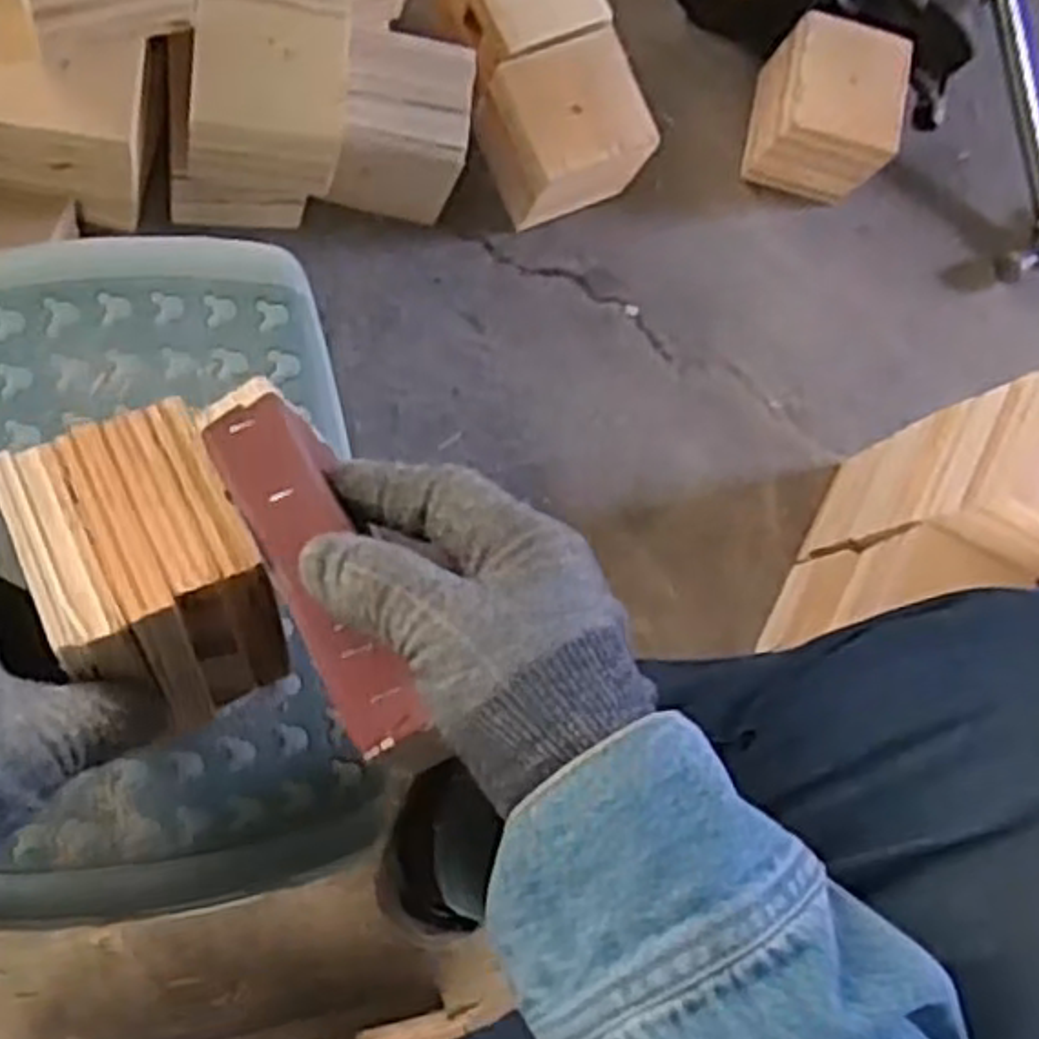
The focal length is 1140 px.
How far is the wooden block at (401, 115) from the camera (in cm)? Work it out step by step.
Edges: (418, 35), (389, 220)
Physical size ≈ 13.5 cm
Size in the image = √((418 − 389)² + (220 − 35)²) = 187 px
Distance from the camera = focal length × physical size ÷ size in the image = 1140 × 13.5 ÷ 187 = 82.3 cm
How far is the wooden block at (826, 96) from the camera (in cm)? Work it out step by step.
Edges: (823, 12), (823, 203)
Physical size ≈ 14.5 cm
Size in the image = 203 − 12 = 191 px
Distance from the camera = focal length × physical size ÷ size in the image = 1140 × 14.5 ÷ 191 = 86.5 cm
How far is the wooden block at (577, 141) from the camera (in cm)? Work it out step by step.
Edges: (482, 158), (643, 94)
Physical size ≈ 12.7 cm
Size in the image = √((643 − 482)² + (158 − 94)²) = 173 px
Distance from the camera = focal length × physical size ÷ size in the image = 1140 × 12.7 ÷ 173 = 83.7 cm
